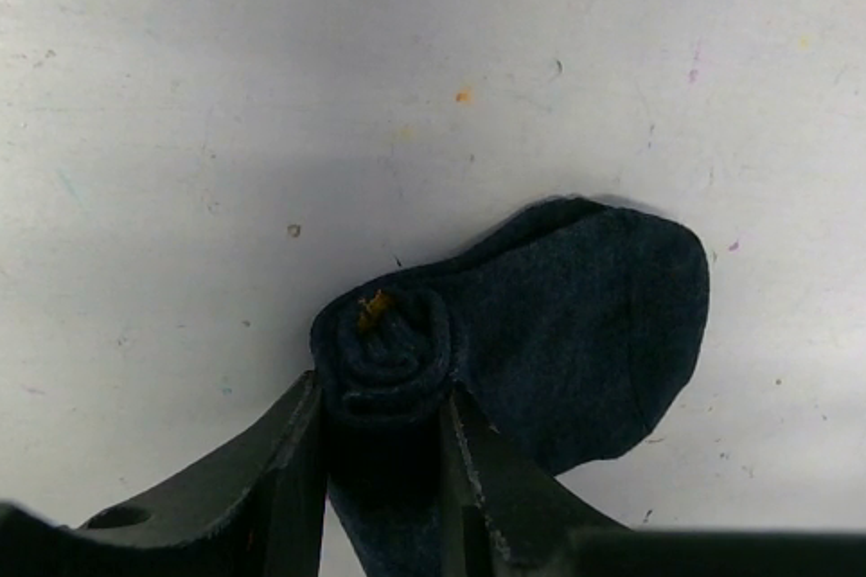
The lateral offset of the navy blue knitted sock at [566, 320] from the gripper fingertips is 4.3 cm to the right.
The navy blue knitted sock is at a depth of 17.2 cm.
